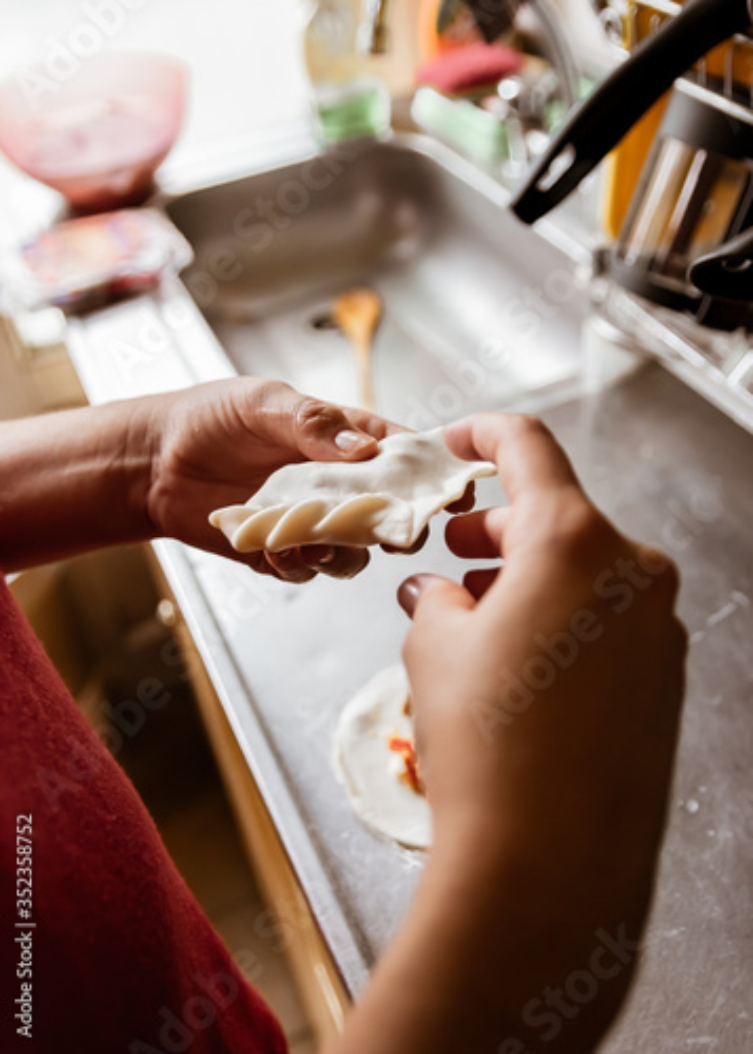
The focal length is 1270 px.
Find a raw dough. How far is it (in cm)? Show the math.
Pixel: (353, 498)
Opposite edges: (214, 525), (490, 464)
Size in pixels = sqrt((490 - 214)**2 + (525 - 464)**2) = 283 px
Actual size ~ 12.4 cm
Distance from the camera = focal length * actual size / size in pixels = 1270 * 12.4 / 283 = 55.6 cm
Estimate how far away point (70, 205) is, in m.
1.076
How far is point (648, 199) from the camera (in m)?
0.742
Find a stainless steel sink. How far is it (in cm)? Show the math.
Pixel: (416, 264)
Opposite edges: (171, 218), (581, 336)
Size in pixels = sqrt((581 - 171)**2 + (336 - 218)**2) = 427 px
Actual size ~ 37.0 cm
Distance from the camera = focal length * actual size / size in pixels = 1270 * 37.0 / 427 = 110.0 cm
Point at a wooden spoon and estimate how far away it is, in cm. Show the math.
Pixel: (359, 332)
Opposite edges: (355, 289), (368, 407)
Size in pixels = sqrt((368 - 355)**2 + (407 - 289)**2) = 119 px
Actual size ~ 10.1 cm
Distance from the camera = focal length * actual size / size in pixels = 1270 * 10.1 / 119 = 107.8 cm
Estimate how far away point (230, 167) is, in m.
1.113
